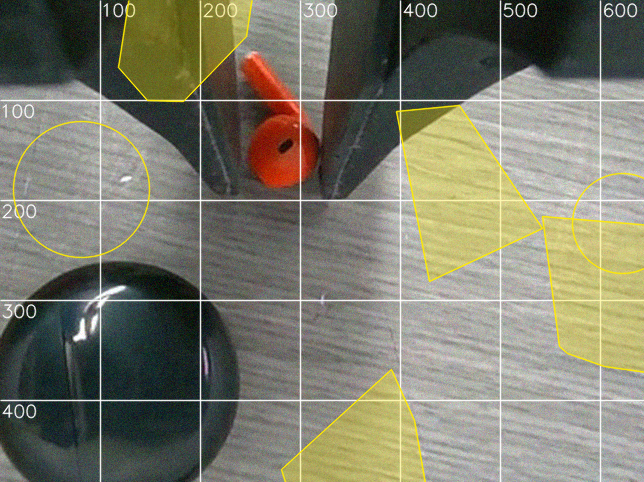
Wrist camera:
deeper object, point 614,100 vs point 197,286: Point 614,100.
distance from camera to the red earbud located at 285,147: 6 inches.
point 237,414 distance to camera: 5 inches.
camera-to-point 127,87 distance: 3 inches.
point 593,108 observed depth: 7 inches.
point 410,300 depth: 6 inches.
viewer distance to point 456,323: 6 inches.
